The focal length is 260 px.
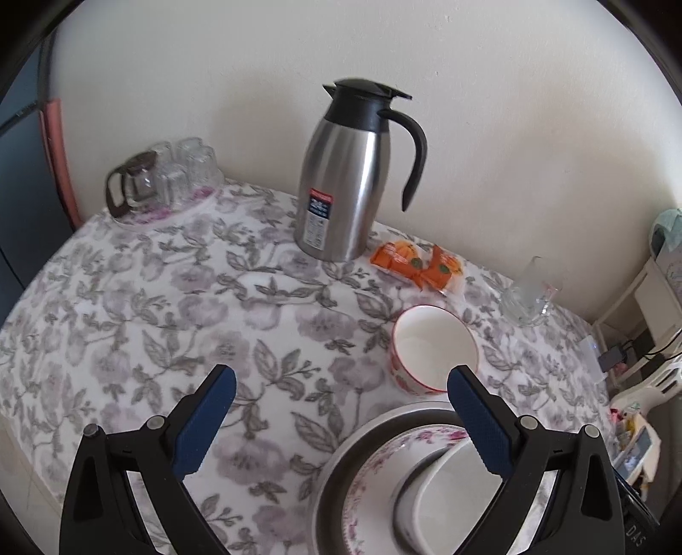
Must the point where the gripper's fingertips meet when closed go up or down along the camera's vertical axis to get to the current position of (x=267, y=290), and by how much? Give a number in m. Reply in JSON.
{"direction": "up", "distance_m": 0.039}

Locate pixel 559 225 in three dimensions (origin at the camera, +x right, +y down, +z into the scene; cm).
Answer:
(47.1, -14.5, 40.0)

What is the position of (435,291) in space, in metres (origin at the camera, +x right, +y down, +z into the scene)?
(0.155, -0.003, 0.406)

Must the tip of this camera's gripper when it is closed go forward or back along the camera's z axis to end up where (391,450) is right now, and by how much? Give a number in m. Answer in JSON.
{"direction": "forward", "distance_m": 0.078}

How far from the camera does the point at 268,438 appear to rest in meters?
0.235

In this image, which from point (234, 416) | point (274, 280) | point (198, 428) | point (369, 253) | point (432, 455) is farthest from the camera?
point (369, 253)

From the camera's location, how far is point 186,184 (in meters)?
0.402

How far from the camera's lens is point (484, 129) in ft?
1.117

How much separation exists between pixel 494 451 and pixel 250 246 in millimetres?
411

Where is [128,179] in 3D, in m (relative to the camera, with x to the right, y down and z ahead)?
(-0.411, -0.221, 0.348)

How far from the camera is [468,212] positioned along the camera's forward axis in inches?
18.25

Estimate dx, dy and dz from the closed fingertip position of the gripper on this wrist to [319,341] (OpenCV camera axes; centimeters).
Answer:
(-2.4, 2.5, 19.0)

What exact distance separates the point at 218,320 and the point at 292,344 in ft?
0.326

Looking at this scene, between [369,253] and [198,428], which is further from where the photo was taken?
[369,253]

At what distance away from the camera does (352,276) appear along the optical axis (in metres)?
0.402

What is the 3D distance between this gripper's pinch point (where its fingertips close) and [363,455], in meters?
0.125

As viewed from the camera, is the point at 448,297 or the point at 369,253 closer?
the point at 448,297

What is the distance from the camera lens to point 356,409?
0.899 feet

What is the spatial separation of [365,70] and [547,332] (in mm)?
611

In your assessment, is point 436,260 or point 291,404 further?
point 436,260

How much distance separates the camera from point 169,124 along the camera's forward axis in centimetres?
46.2

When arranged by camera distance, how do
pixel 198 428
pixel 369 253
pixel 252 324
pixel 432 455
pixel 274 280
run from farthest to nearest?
pixel 369 253, pixel 274 280, pixel 252 324, pixel 432 455, pixel 198 428

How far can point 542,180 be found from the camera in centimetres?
35.7

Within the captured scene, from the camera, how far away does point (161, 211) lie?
396 millimetres

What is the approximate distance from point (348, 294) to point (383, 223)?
0.797 ft

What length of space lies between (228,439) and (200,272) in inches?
9.43

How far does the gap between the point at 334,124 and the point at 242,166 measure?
33.6 centimetres
